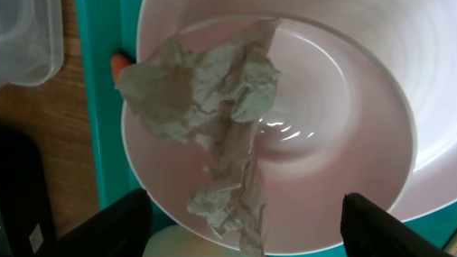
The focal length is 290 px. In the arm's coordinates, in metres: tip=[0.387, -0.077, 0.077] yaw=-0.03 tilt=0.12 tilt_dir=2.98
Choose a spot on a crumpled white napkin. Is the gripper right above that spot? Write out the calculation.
Crumpled white napkin: pixel (206, 100)
Going straight down, the gripper lands at: (258, 129)
Gap right in the picture ≈ -0.019 m
Gap up in the picture ≈ 0.022 m
Picture right, in the arm's axes = (cos(yaw), sin(yaw)) = (cos(-0.03), sin(-0.03)) = (1.000, -0.030)
Picture up, in the arm's axes = (-sin(yaw), cos(yaw)) = (0.030, 1.000)
Move = gap right * picture right + gap up * picture up = -0.019 * (1.000, -0.030) + 0.022 * (0.030, 1.000) = (-0.018, 0.023) m
New position = tip + move = (0.387, -0.077) + (-0.018, 0.023) = (0.369, -0.054) m
Distance to move = sqrt((-0.018)^2 + 0.023^2) = 0.029 m
Lined up (within 0.02 m)? 0.029 >= 0.02, so no
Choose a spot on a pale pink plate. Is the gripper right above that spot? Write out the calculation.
Pale pink plate: pixel (445, 73)
Going straight down, the gripper lands at: (258, 129)
Gap right in the picture ≈ 0.088 m
Gap up in the picture ≈ 0.025 m
Picture right, in the arm's axes = (cos(yaw), sin(yaw)) = (cos(-0.03), sin(-0.03)) = (1.000, -0.030)
Picture up, in the arm's axes = (-sin(yaw), cos(yaw)) = (0.030, 1.000)
Move = gap right * picture right + gap up * picture up = 0.088 * (1.000, -0.030) + 0.025 * (0.030, 1.000) = (0.089, 0.022) m
New position = tip + move = (0.387, -0.077) + (0.089, 0.022) = (0.476, -0.055) m
Distance to move = sqrt(0.089^2 + 0.022^2) = 0.092 m
Lined up (within 0.02 m)? 0.092 >= 0.02, so no
